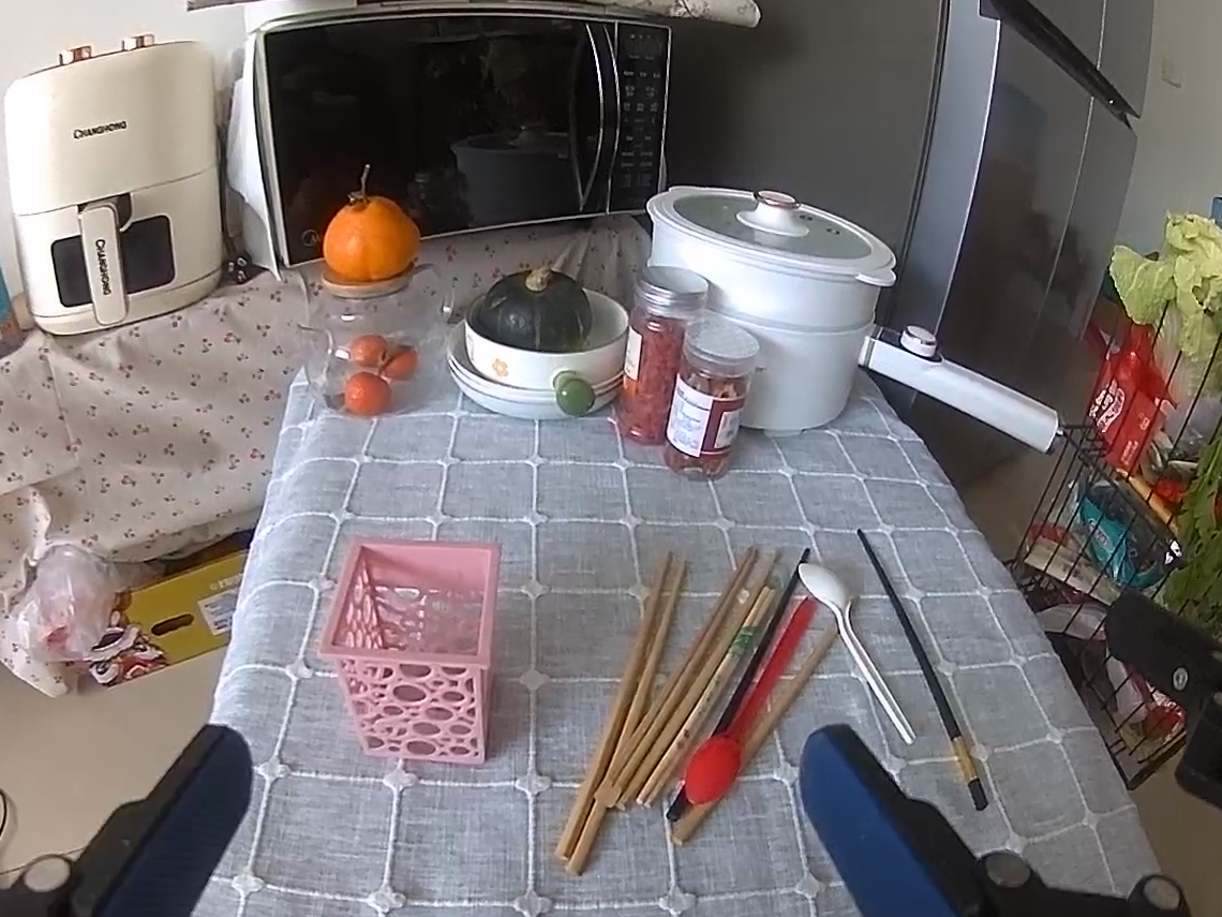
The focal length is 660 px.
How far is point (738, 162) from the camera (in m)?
0.75
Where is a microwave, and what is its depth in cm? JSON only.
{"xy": [483, 115], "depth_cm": 54.8}
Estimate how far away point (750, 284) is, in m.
0.46
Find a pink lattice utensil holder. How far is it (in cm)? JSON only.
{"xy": [412, 619], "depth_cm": 36.0}
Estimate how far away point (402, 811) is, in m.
0.32
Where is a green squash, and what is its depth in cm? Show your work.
Pixel: (537, 309)
Edges: (477, 301), (592, 315)
Size in pixels = √((592 - 477)² + (315 - 301)²) = 116 px
Actual size ≈ 10.1 cm
Distance = focal length · actual size / size in pixels = 660 · 10.1 / 116 = 57.5 cm
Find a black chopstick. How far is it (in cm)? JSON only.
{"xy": [954, 730], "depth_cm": 33.7}
